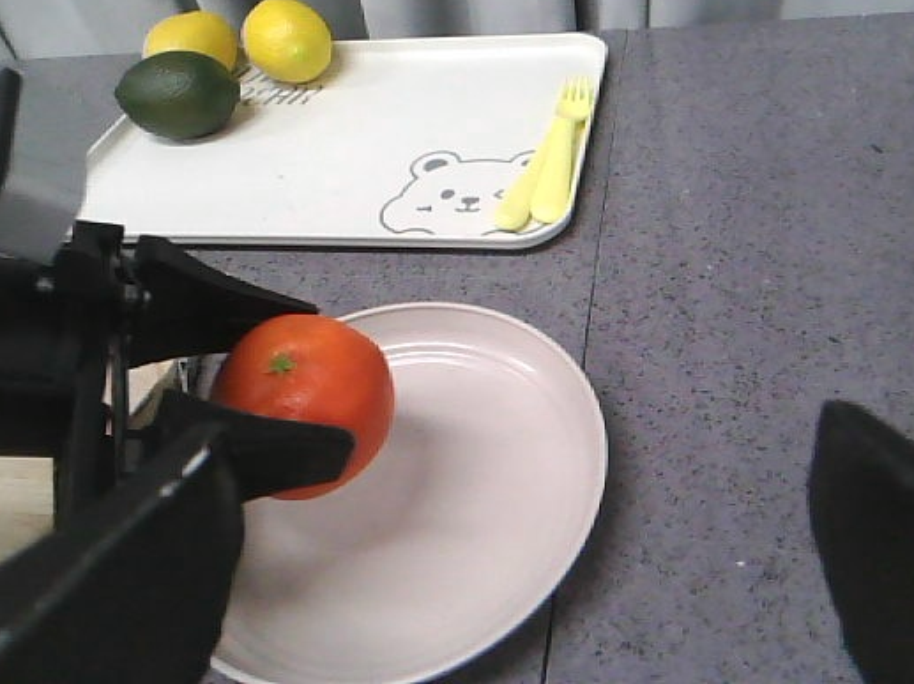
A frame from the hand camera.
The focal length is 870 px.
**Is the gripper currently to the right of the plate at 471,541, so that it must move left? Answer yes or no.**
Yes.

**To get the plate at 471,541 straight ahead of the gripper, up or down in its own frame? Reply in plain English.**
To aim directly at the plate at 471,541, the end effector must shift, in its own frame, down.

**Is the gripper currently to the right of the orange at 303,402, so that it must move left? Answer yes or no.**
Yes.

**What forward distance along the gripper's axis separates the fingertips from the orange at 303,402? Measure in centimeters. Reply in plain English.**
Ignoring sideways offset, the orange at 303,402 is ahead of the fingertips along the approach axis by 17.7cm.

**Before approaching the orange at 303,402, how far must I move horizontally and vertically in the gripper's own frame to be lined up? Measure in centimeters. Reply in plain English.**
The sideways and vertical offset from the gripper's axis to the orange at 303,402 is 8.2cm left and 9.5cm down.

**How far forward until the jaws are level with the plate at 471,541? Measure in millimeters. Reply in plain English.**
Only counting the approach direction, the plate at 471,541 is forward of the fingertip plane by 202mm.

